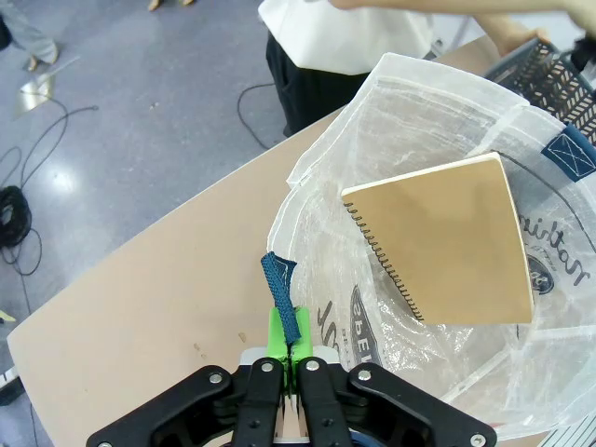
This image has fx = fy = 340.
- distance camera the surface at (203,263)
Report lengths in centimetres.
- 41.1 centimetres
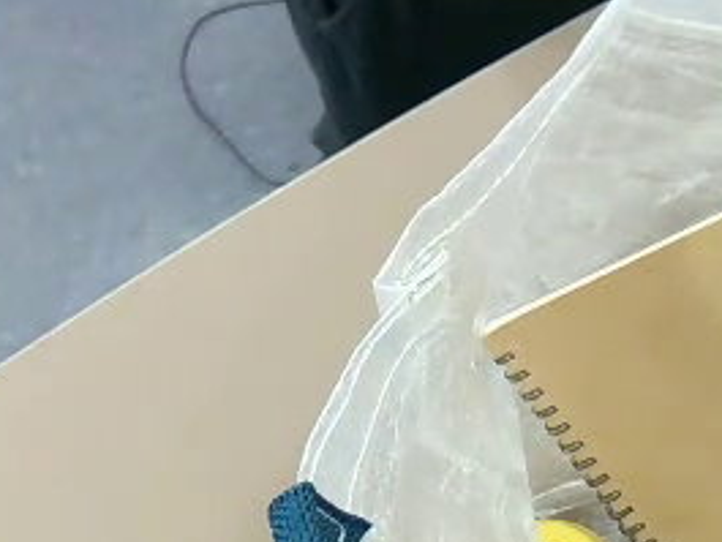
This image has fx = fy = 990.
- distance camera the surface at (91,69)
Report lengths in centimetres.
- 164.0 centimetres
